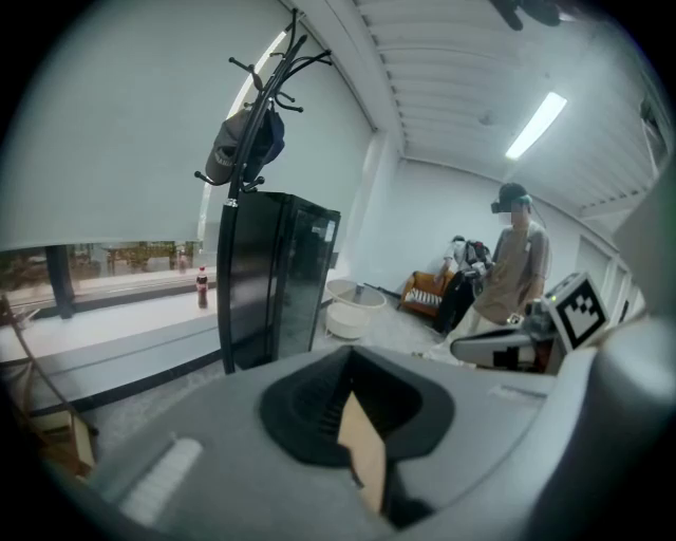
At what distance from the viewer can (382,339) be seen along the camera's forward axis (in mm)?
1509

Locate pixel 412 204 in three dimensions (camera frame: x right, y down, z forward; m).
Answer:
(1.181, -1.053, 2.502)

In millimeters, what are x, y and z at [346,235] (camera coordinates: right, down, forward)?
(49, -406, 2063)

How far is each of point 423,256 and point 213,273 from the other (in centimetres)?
275.5

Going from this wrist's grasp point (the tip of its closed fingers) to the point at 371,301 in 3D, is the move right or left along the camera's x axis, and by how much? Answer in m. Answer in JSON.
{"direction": "right", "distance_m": 0.230}

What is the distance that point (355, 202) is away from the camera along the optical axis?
6.484 ft

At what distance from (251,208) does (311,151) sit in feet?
2.792

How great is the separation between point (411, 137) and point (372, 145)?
0.864m

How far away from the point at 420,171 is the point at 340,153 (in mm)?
1772

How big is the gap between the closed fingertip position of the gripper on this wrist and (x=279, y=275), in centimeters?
50.2

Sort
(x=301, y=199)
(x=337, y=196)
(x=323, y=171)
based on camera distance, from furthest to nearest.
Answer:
(x=337, y=196) → (x=323, y=171) → (x=301, y=199)

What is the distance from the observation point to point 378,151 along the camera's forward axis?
1.795 m

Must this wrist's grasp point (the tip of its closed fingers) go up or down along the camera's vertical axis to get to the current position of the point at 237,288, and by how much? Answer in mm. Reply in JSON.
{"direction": "down", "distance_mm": 55}

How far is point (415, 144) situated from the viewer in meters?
2.154

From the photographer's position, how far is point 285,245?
0.533 m

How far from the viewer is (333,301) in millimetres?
1886

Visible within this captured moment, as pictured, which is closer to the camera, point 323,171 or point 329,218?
point 329,218

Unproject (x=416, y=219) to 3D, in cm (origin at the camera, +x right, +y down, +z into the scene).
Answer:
(124.1, -79.2, 250.1)

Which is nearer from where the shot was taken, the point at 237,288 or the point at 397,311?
the point at 237,288

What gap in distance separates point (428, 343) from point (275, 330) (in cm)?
168.9

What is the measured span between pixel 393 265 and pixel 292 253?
2.417 meters

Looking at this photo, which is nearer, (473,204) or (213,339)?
(213,339)

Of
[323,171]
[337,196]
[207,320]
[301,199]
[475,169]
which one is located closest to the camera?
[301,199]

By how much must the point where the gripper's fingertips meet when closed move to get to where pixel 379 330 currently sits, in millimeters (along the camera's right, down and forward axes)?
(395, 659, 1558)

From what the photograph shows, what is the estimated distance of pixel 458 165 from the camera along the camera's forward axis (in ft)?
6.645

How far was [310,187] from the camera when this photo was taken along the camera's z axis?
1226mm

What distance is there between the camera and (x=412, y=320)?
6.833 feet
